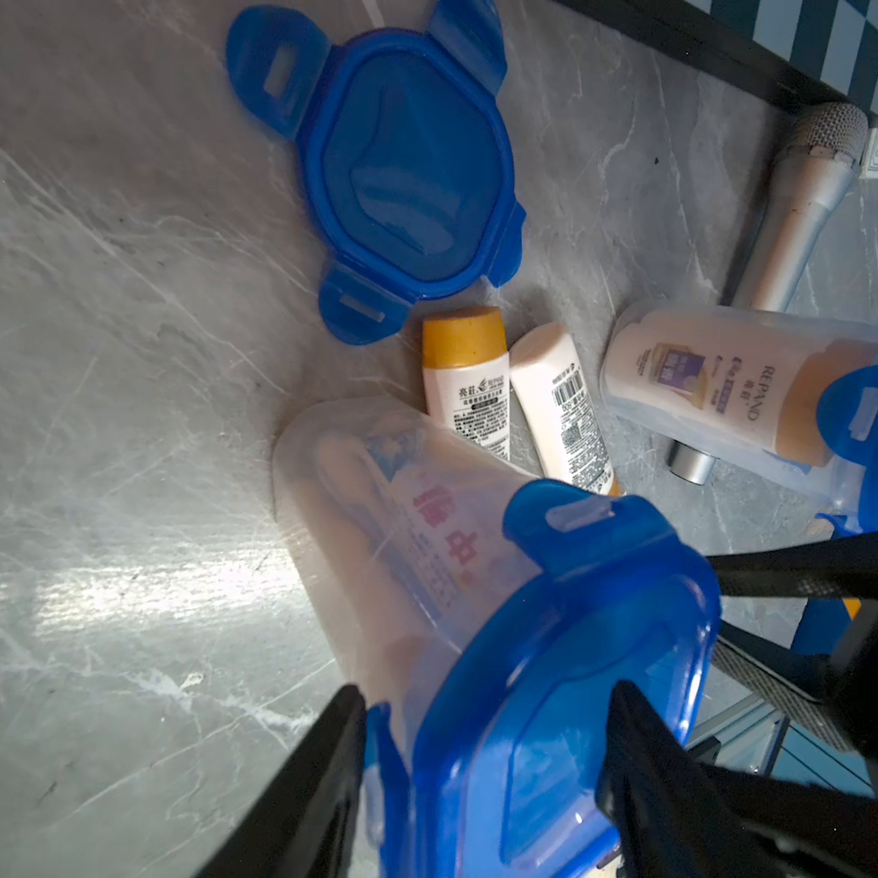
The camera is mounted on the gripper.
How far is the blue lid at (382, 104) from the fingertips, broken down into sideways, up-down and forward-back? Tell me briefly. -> Move 1.5 in left, 4.2 in up and 5.6 in forward.
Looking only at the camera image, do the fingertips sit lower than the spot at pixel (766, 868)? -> No.
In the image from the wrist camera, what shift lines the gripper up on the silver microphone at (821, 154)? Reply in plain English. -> 7.8 in right and 3.7 in up in the end effector's frame.
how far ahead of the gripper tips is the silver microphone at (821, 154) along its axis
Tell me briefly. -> It's 10.6 in.
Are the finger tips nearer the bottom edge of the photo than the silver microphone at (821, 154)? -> Yes.
